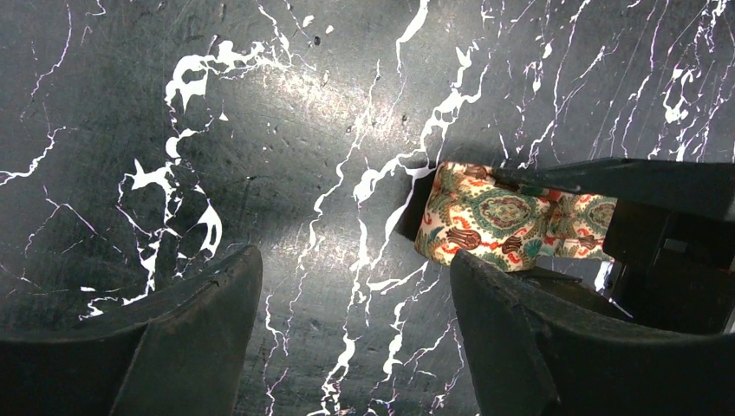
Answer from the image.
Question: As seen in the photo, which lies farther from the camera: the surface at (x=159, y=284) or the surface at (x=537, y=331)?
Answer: surface at (x=159, y=284)

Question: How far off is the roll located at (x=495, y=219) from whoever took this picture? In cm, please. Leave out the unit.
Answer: 19.9

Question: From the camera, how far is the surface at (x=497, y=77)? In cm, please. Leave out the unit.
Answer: 23.1

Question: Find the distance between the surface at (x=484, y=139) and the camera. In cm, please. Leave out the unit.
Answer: 23.8

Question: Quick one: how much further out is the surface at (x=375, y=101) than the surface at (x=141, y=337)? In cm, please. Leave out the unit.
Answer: 14.2

